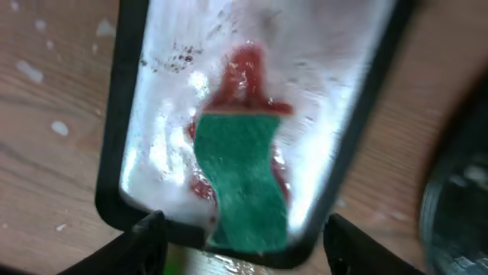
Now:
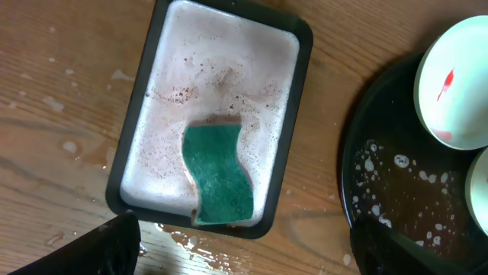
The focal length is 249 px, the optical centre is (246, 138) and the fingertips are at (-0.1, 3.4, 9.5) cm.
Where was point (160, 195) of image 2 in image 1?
[167, 198]
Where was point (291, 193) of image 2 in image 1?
[345, 206]
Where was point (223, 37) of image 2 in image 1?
out of view
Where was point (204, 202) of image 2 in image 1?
[223, 218]
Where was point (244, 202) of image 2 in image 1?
[275, 225]
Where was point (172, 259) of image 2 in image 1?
[188, 260]
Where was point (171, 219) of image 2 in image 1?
[179, 231]
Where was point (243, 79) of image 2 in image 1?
[290, 34]
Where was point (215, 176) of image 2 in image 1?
[237, 192]
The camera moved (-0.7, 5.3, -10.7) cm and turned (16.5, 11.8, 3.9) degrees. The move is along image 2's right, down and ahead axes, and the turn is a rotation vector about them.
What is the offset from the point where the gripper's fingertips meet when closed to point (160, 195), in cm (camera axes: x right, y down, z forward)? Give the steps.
Same point in image 1: (167, 198)
Lens distortion: small
Corrected for the turn = (167, 198) rotated by (-16.5, -11.8, -3.9) degrees = (98, 302)
Parallax in y = 302 - 195 = 107 px
Pixels from centre = 302 - 138 = 164 px
Depth = (focal length × move down - pixels from centre × move ahead) / parallax = (249 × 5.3 - 164 × (-10.7)) / 107 = (1319.7 - (-1754.8)) / 107 = 3074.5 / 107 = 28.7 cm
Right of the camera = (x - centre x) × depth / focal length = (160 - 246) × 28.7 / 249 = -9.9 cm
Down from the camera = (y - centre y) × depth / focal length = (195 - 138) × 28.7 / 249 = 6.6 cm
From the fingertips = (right, down, depth) - fingertips = (-9.9, 6.6, 28.7) - (-0.1, 3.4, 9.5) = (-9.8, 3.2, 19.2) cm
Between the fingers? no
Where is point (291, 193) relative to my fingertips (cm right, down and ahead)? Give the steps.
Same point in image 1: (345, 206)
Lens distortion: small
Corrected for the turn = (345, 206) rotated by (-16.5, -11.8, -3.9) degrees = (305, 279)
Parallax in y = 279 - 193 = 86 px
Pixels from centre = 279 - 138 = 141 px
Depth = (focal length × move down - pixels from centre × move ahead) / parallax = (249 × 5.3 - 141 × (-10.7)) / 86 = (1319.7 - (-1508.7)) / 86 = 2828.4 / 86 = 32.9 cm
Right of the camera ≈ 6.1 cm
Down from the camera ≈ 7.4 cm
From the fingertips = (right, down, depth) - fingertips = (6.1, 7.4, 32.9) - (-0.1, 3.4, 9.5) = (6.2, 4.0, 23.4) cm
Between the fingers? no
